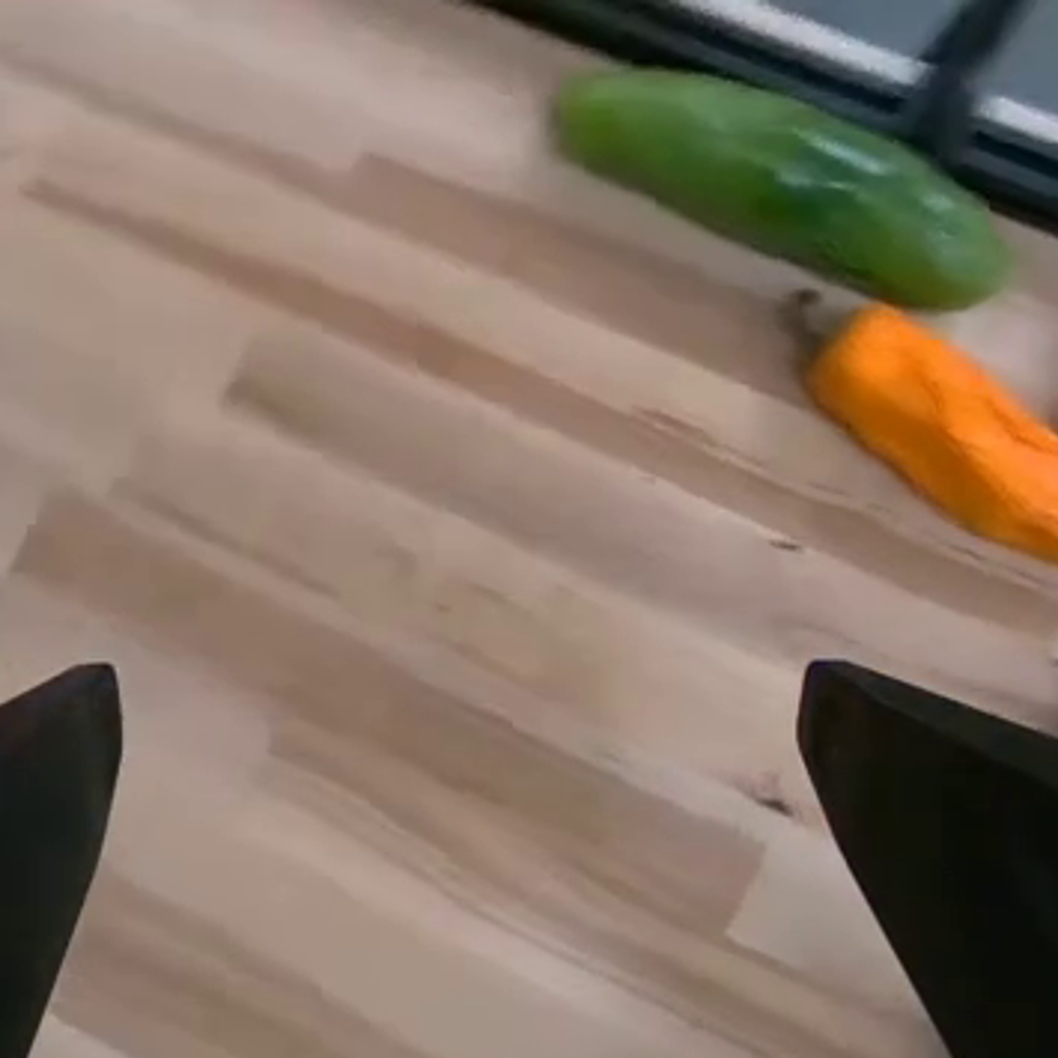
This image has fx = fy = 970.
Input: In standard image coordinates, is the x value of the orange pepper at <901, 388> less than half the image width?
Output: No.
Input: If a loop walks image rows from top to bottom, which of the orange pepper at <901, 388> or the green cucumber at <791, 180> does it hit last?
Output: The orange pepper.
